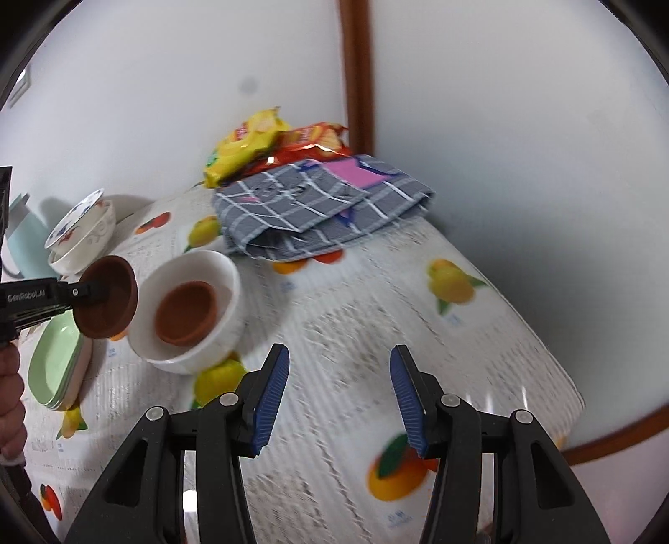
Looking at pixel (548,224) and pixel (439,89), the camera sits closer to pixel (548,224).
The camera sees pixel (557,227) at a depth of 0.238 metres.
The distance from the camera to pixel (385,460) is 0.153 metres.
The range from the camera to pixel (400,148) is 0.495 metres.
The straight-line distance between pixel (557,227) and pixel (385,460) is 0.330 metres.
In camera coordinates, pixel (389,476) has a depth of 0.145 metres.
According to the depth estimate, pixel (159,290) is 0.215 metres from the camera.
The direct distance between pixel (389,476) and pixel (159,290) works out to 0.264 metres.
